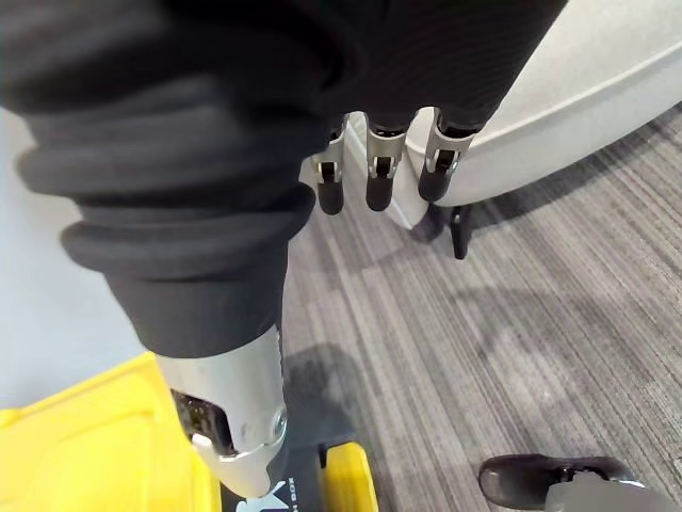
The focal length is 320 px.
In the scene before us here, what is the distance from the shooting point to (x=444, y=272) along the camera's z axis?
0.636m

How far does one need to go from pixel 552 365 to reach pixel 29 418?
67.7 centimetres

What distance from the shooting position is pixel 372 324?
2.166 feet

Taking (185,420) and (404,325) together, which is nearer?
(185,420)

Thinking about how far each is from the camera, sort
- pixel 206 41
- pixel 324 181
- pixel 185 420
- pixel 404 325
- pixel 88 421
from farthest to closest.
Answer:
pixel 404 325 > pixel 88 421 > pixel 324 181 > pixel 185 420 > pixel 206 41

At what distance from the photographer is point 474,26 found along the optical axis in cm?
5.3

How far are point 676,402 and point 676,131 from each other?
45.7cm

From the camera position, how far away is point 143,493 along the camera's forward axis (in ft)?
0.759

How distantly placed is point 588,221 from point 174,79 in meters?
0.698

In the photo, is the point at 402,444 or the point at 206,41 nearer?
the point at 206,41

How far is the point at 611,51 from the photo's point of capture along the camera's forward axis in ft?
0.940

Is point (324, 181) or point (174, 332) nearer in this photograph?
point (174, 332)

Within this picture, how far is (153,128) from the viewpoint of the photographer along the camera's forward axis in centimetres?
4.2

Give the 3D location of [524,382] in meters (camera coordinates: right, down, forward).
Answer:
(0.305, 0.182, 0.512)

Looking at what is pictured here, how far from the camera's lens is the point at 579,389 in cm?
47.9

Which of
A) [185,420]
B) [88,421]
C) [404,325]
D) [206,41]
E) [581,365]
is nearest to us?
[206,41]

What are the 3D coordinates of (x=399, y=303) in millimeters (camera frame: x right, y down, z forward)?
(135, 72, 653)

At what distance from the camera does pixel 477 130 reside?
113 millimetres

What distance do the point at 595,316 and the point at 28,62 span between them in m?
0.655

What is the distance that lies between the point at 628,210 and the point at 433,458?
1.722 feet

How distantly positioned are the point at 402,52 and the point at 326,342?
0.664 metres

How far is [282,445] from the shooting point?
7.9cm

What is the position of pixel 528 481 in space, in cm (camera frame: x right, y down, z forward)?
(26.5, 29.0, 43.5)
